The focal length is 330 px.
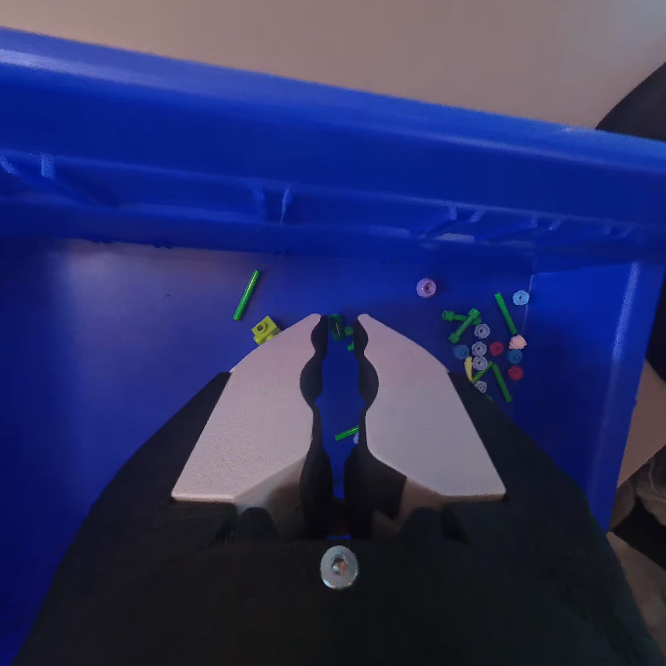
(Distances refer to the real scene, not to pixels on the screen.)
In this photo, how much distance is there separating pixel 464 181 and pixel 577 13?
169 millimetres

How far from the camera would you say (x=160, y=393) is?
0.148m

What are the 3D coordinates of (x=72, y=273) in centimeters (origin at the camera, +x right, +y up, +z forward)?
(-10.5, 2.4, 13.6)

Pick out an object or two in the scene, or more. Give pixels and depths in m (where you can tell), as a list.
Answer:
- lime brick (265, 329)
- green rod (245, 300): 0.144 m
- blue bin (332, 156): 0.060 m

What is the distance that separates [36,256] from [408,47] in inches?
6.98

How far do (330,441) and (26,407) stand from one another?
0.133 metres

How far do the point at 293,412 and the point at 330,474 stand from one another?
100 millimetres

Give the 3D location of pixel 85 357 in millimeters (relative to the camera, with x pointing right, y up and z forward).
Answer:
(-105, -11, 142)

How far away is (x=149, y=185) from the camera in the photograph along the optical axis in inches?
2.98

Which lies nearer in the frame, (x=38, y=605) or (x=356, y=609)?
(x=356, y=609)

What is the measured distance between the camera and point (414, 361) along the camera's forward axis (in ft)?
0.323

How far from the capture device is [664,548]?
0.979 ft

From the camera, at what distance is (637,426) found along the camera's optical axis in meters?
0.195

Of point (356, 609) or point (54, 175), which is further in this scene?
point (54, 175)

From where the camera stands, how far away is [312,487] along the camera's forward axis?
0.238ft

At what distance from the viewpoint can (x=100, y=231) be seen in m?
0.118

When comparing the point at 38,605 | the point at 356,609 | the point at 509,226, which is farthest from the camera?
the point at 38,605

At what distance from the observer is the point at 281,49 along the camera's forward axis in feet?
0.453
